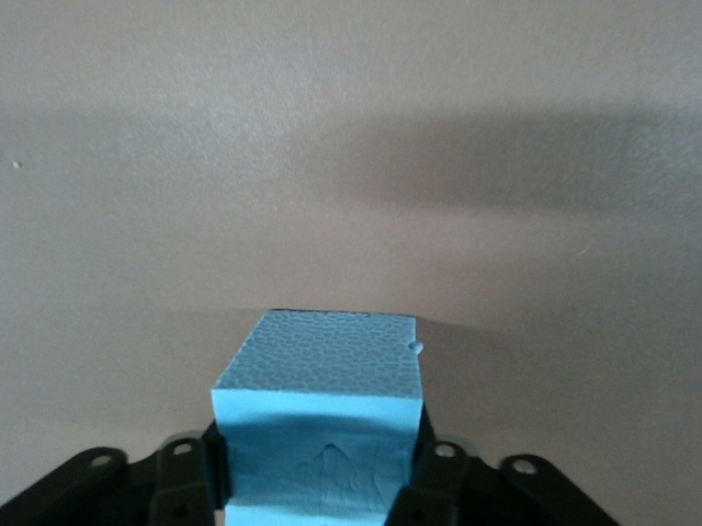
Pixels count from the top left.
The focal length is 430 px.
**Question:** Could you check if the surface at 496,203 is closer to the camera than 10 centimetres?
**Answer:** No.

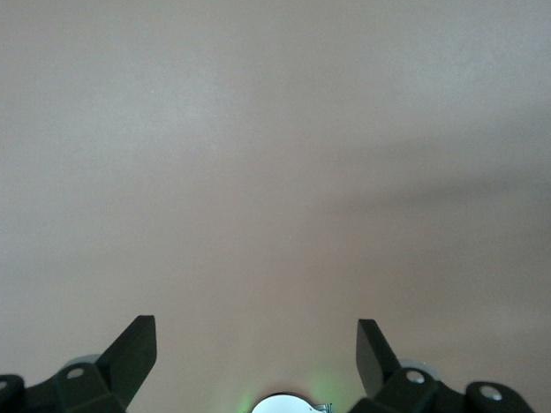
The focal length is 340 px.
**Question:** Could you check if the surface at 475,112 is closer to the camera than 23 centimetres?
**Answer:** No.

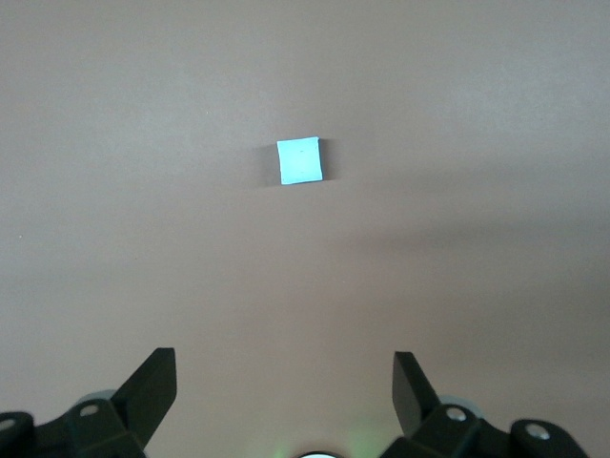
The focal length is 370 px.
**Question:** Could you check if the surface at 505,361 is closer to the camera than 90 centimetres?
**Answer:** Yes.

